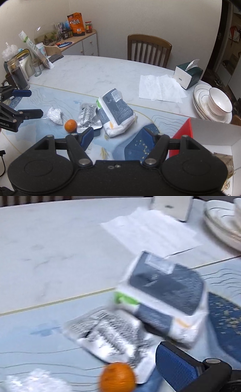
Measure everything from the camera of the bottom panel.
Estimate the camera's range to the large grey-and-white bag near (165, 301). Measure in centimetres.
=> 32.8 centimetres.
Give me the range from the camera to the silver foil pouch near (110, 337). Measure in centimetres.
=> 29.7 centimetres.
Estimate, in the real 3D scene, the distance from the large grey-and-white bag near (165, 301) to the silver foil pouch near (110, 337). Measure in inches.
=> 3.2 inches.
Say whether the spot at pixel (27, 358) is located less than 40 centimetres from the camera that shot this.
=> Yes.
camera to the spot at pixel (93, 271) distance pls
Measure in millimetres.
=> 405 millimetres.
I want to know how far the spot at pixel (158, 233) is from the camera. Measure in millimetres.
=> 531 millimetres.
